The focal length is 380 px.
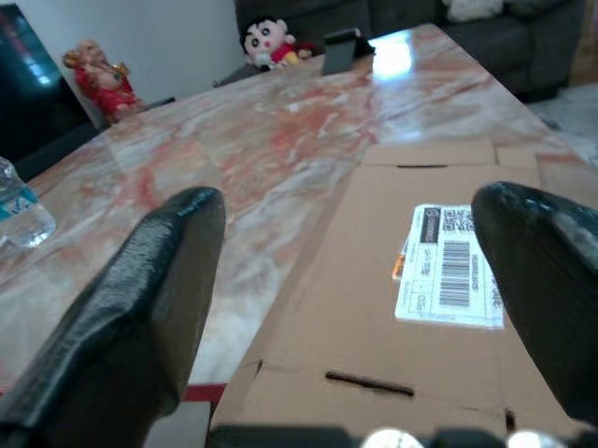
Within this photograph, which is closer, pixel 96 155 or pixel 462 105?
pixel 462 105

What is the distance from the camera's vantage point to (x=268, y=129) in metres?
0.548

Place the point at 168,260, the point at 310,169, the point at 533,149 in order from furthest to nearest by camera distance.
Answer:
the point at 310,169
the point at 533,149
the point at 168,260

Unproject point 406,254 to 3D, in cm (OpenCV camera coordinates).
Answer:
(6.4, 2.2, 22.1)

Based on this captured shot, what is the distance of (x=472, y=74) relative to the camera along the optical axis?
0.478 meters

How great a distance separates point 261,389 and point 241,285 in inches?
4.22

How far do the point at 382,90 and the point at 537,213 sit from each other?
502 mm

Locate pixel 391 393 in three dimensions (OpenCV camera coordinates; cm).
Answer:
(3.9, 7.2, 15.3)

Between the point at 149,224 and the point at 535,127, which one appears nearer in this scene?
the point at 149,224

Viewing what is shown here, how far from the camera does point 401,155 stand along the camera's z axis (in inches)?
12.75

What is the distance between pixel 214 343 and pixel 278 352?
6.3cm

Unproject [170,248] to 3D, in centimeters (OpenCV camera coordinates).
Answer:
(-2.2, 0.5, 6.5)

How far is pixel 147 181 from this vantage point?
1.723 feet

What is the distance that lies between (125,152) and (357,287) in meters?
0.630

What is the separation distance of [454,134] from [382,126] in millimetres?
92

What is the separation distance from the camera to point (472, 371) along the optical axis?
152mm

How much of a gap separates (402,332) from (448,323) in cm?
2.2

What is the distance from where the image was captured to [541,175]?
10.20 inches

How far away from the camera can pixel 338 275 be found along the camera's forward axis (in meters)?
0.221

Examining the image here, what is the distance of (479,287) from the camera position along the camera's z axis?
18.7 centimetres

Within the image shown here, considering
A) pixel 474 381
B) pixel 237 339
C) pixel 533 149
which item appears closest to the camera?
pixel 474 381

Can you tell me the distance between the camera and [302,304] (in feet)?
0.689

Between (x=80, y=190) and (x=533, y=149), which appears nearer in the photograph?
(x=533, y=149)
